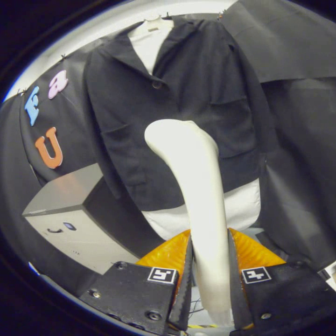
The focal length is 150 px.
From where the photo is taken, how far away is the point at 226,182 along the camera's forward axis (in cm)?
30.4

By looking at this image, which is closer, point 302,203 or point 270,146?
point 270,146

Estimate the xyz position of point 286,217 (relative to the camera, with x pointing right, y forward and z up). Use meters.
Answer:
(0.599, 0.565, -0.315)

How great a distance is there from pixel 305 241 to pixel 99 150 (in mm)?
951

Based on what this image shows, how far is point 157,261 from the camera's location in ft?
0.276

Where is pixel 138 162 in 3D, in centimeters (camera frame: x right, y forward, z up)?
(-6.0, 29.9, 1.1)

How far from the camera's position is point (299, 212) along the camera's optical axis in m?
0.467

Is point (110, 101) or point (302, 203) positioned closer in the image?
point (110, 101)

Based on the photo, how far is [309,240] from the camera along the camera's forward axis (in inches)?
15.49

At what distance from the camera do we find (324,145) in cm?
26.5

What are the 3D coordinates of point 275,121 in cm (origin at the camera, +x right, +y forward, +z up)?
(42.0, 47.1, 23.2)

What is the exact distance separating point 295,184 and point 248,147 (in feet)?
1.471

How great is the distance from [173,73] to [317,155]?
1.703 ft

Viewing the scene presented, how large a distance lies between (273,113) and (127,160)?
1.888 feet

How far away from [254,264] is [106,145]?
0.311 m

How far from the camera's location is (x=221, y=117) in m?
0.261

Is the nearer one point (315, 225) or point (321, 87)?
point (321, 87)

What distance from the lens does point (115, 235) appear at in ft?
1.183

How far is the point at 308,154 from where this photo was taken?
0.356 meters

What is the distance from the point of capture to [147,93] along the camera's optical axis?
0.250 meters

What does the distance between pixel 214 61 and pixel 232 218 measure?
1.423 feet
